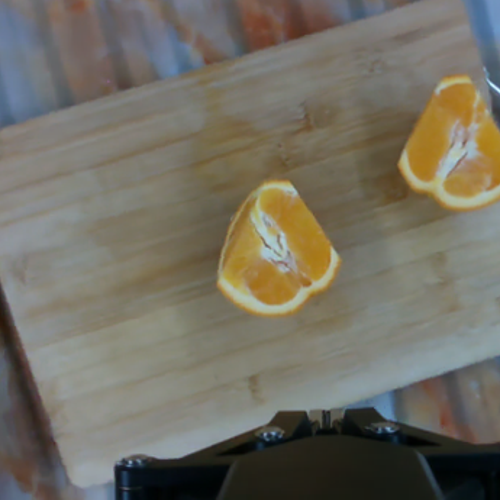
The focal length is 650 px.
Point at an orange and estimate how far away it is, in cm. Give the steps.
Location: (458, 164)
Edge pixels: (426, 106), (481, 206)
Apparent span = √((481 − 426)² + (206 − 106)²) = 114 px
True span ≈ 7.0 cm
Depth = focal length × true span ÷ apparent span = 650 × 7.0 ÷ 114 = 39.9 cm
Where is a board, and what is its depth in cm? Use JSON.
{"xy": [110, 183], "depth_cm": 41.8}
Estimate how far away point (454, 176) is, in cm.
39.8
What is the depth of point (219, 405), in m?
0.429
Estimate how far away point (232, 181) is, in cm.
42.2
